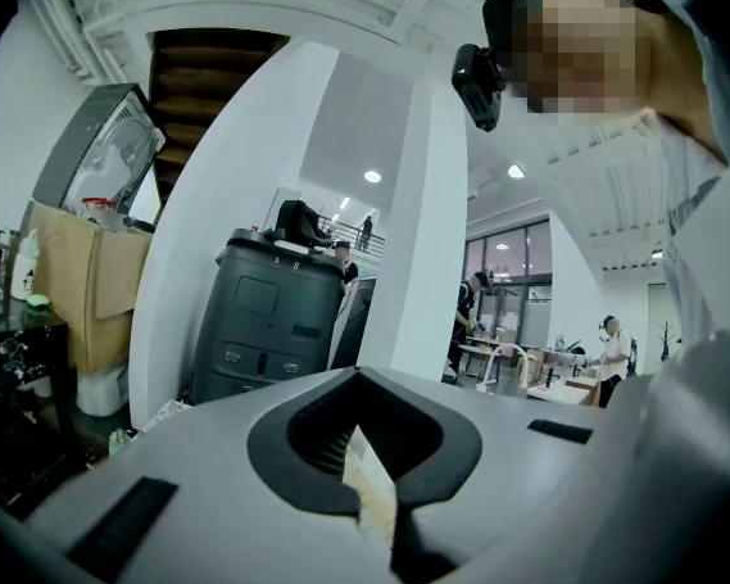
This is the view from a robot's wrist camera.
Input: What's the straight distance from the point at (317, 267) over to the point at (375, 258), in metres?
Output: 5.474 m
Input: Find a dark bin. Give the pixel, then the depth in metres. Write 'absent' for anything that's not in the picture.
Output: (270, 324), 0.686 m
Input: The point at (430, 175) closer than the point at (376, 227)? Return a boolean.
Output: true
